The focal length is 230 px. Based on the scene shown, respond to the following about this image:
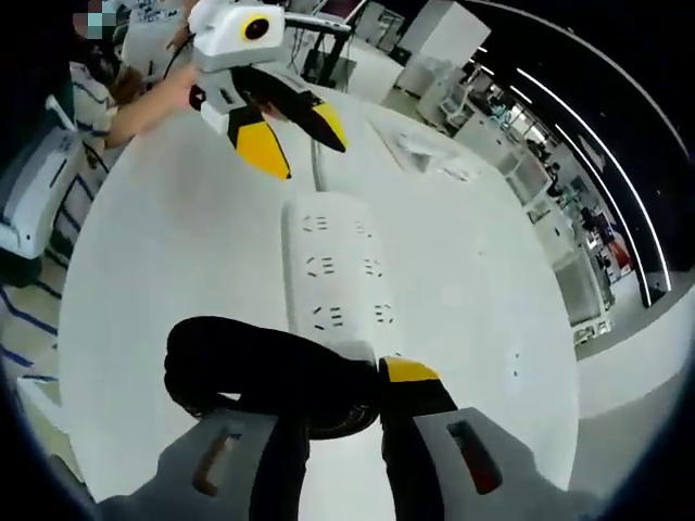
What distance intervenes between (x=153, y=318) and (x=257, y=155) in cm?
15.8

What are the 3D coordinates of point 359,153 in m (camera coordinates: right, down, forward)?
(0.023, -0.188, 0.373)

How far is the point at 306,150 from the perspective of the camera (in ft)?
1.08

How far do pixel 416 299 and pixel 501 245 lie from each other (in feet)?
1.05

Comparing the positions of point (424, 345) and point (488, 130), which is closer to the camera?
point (424, 345)

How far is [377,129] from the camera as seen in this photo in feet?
1.47

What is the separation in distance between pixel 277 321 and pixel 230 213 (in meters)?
0.12

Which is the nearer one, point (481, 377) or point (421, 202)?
point (481, 377)

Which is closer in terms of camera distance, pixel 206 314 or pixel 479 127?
pixel 206 314

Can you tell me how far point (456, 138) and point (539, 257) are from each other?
243.5 cm

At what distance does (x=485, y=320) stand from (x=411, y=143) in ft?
1.16

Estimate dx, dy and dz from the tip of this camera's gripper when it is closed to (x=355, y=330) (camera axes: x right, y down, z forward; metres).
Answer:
(-0.004, 0.001, 0.056)

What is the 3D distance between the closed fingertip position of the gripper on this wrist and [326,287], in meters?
0.08

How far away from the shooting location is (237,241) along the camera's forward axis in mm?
211

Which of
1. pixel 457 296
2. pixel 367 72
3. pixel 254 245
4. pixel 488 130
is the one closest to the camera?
pixel 254 245

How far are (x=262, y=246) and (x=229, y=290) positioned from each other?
0.06 meters

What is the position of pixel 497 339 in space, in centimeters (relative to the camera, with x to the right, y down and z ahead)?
(23.8, 12.3, 29.3)

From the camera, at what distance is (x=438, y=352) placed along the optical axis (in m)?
0.24

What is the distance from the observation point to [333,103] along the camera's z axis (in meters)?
0.45

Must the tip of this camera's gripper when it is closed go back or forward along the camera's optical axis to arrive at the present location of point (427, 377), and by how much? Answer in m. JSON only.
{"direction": "back", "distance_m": 0.039}

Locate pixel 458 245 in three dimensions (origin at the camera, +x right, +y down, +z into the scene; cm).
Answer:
(18.5, -2.5, 35.3)

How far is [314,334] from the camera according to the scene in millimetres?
173

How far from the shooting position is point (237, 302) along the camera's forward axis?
0.18m

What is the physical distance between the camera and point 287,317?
7.83 inches

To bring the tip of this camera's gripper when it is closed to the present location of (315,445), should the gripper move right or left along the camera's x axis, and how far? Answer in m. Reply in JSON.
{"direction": "left", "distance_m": 0.039}

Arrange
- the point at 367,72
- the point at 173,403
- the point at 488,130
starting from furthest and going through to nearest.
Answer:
the point at 488,130, the point at 367,72, the point at 173,403

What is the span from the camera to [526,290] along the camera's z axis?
406 mm
